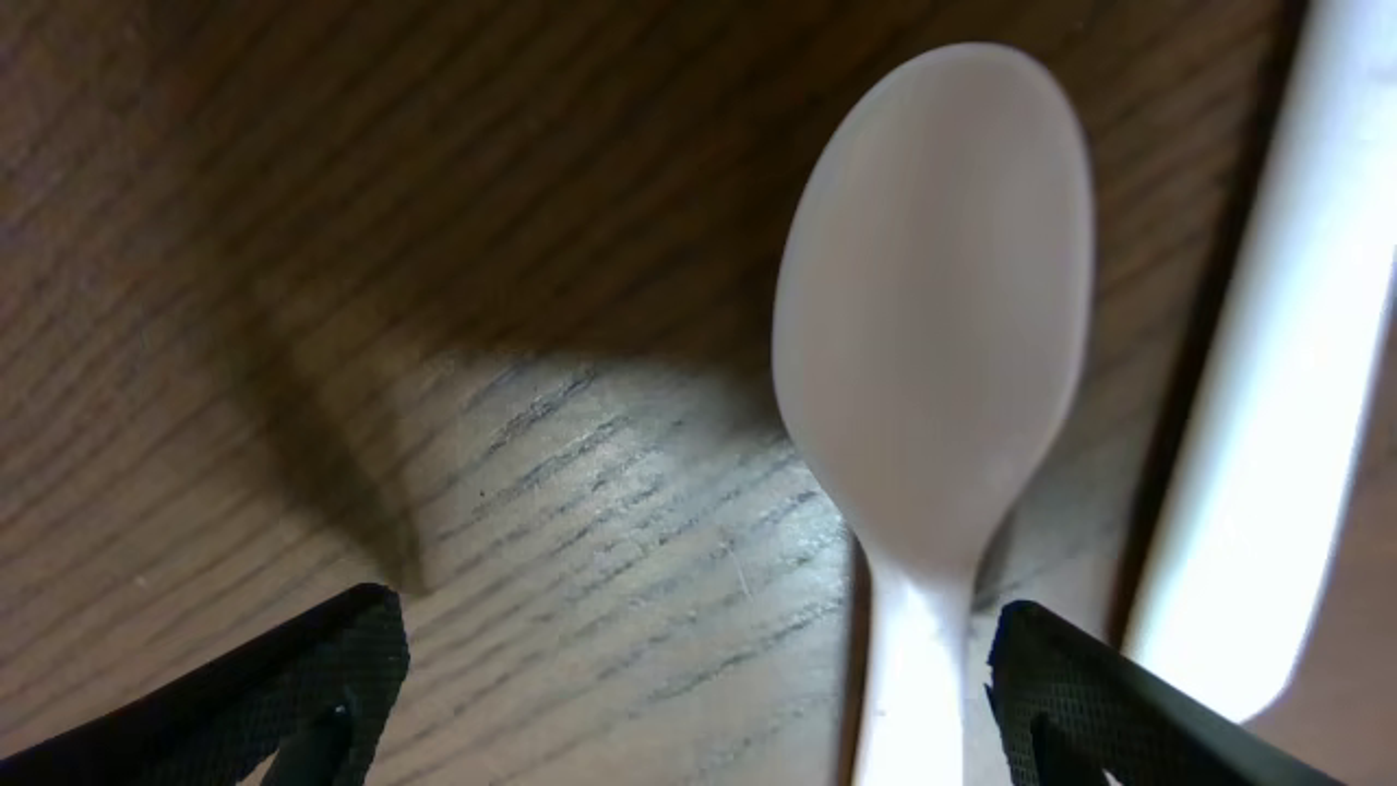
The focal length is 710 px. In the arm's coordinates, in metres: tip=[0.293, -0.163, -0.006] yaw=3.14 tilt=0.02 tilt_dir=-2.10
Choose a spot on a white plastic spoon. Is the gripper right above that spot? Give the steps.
White plastic spoon: pixel (933, 293)
Going straight down, the gripper lands at: (690, 613)
Gap right in the picture ~ 0.027 m
Gap up in the picture ~ 0.048 m
Picture right, in the arm's axes = (cos(yaw), sin(yaw)) = (cos(3.14), sin(3.14)) = (-1.000, 0.002)
Picture up, in the arm's axes = (-sin(yaw), cos(yaw)) = (-0.002, -1.000)
Move = gap right * picture right + gap up * picture up = 0.027 * (-1.000, 0.002) + 0.048 * (-0.002, -1.000) = (-0.027, -0.048) m
Goal = tip + move = (0.293, -0.163) + (-0.027, -0.048) = (0.266, -0.211) m
Distance to move = sqrt((-0.027)**2 + (-0.048)**2) = 0.055 m
Lined up (within 0.02 m)? 0.055 >= 0.02, so no
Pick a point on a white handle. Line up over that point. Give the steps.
White handle: pixel (909, 732)
Going straight down, the gripper lands at: (690, 613)
Gap right in the picture ~ 0.034 m
Gap up in the picture ~ -0.023 m
Picture right, in the arm's axes = (cos(yaw), sin(yaw)) = (cos(3.14), sin(3.14)) = (-1.000, 0.002)
Picture up, in the arm's axes = (-sin(yaw), cos(yaw)) = (-0.002, -1.000)
Move = gap right * picture right + gap up * picture up = 0.034 * (-1.000, 0.002) + (-0.023) * (-0.002, -1.000) = (-0.034, 0.023) m
Goal = tip + move = (0.293, -0.163) + (-0.034, 0.023) = (0.259, -0.140) m
Distance to move = sqrt((-0.034)**2 + 0.023**2) = 0.041 m
Lined up before the move (within 0.02 m)? 0.041 >= 0.02, so no
